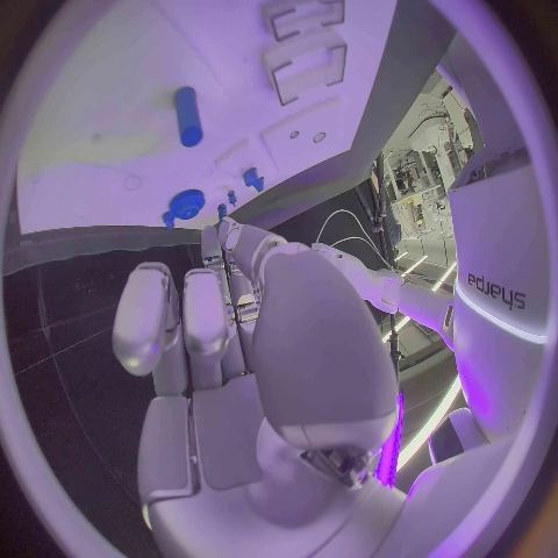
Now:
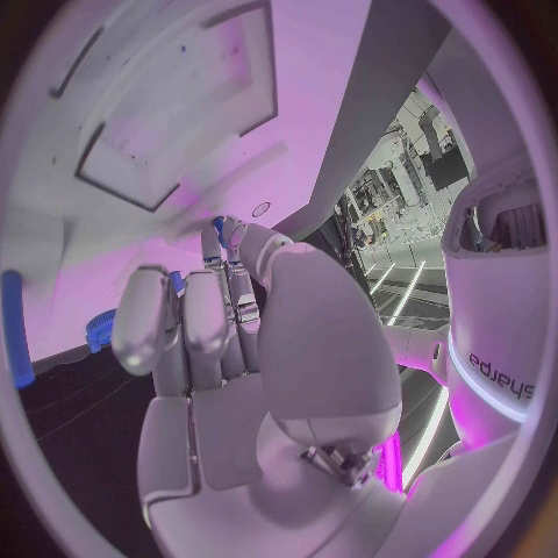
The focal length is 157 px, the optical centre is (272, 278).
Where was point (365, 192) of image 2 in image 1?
[406, 173]
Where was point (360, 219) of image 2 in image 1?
[398, 199]
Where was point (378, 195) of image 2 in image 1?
[419, 180]
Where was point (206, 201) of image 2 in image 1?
[294, 116]
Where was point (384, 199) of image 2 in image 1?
[424, 185]
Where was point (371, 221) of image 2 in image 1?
[408, 204]
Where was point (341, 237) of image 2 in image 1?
[374, 201]
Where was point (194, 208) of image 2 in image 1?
[286, 118]
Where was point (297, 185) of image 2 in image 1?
[344, 128]
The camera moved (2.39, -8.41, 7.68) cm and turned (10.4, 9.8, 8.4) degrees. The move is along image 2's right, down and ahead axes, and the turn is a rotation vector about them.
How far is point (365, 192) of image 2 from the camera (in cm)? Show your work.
Match in image 1: (406, 173)
Lens distortion: too large to triangulate
Depth by eye ≈ 266.9 cm
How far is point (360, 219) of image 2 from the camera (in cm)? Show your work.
Match in image 1: (398, 199)
Lens distortion: too large to triangulate
Depth by eye ≈ 259.9 cm
